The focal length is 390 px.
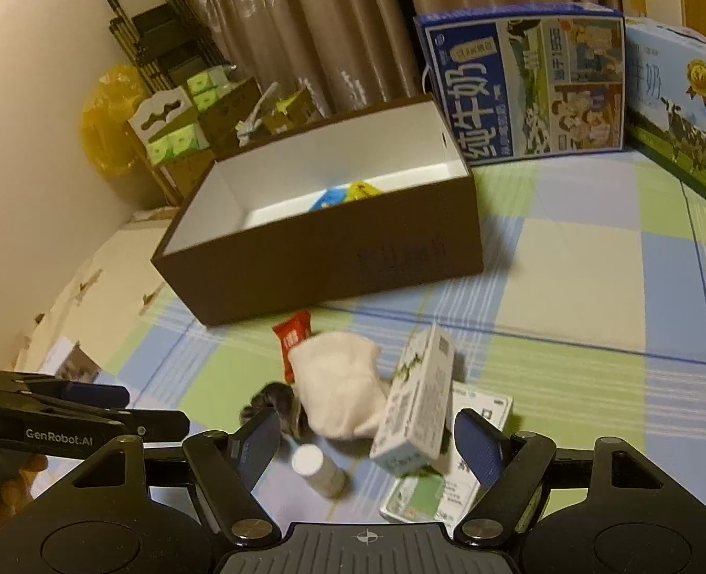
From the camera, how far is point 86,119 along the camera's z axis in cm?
127.3

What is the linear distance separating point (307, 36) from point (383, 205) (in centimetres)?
165.2

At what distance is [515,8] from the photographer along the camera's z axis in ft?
1.262

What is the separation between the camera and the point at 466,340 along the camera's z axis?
13.66 inches

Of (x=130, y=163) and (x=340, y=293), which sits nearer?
(x=340, y=293)

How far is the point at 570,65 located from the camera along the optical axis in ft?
1.319

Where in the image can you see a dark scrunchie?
[274, 405]

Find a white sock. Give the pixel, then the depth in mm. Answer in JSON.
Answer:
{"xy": [336, 388], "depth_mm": 287}

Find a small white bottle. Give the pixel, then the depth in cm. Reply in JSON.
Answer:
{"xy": [314, 465], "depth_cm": 25.2}

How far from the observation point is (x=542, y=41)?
0.387 metres

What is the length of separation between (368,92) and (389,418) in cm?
171.0

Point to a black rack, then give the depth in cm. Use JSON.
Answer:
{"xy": [157, 47], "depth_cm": 150.0}

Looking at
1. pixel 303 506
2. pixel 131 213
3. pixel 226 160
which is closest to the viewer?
pixel 303 506

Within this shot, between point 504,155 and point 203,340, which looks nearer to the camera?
point 203,340

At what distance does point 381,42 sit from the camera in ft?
4.573

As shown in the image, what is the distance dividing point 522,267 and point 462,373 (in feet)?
0.467

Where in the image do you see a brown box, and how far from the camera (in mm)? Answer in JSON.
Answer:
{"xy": [326, 252], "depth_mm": 380}

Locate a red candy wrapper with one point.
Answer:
[293, 334]

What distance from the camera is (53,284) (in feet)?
4.620

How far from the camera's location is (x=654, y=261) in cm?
33.2

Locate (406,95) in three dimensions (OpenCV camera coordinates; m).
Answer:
(0.220, -0.820, 1.518)

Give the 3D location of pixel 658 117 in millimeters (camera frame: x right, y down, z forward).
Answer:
(425, -255, 392)

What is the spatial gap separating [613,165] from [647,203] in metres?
0.100
